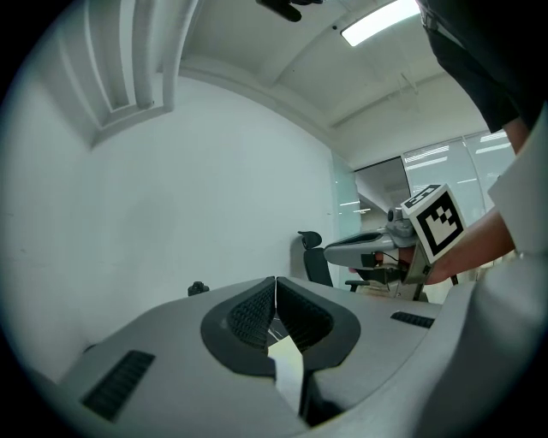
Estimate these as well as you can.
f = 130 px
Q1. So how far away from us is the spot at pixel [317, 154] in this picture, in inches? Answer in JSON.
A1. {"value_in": 62.9}

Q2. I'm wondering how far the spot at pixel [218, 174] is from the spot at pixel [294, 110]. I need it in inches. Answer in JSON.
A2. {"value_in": 63.7}

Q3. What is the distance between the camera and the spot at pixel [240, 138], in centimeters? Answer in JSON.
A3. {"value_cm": 96.4}

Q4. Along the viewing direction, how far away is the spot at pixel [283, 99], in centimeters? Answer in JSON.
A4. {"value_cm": 143.7}

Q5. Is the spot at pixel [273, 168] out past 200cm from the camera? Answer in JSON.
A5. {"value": false}

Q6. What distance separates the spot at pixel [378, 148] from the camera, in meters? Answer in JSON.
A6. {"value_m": 1.769}

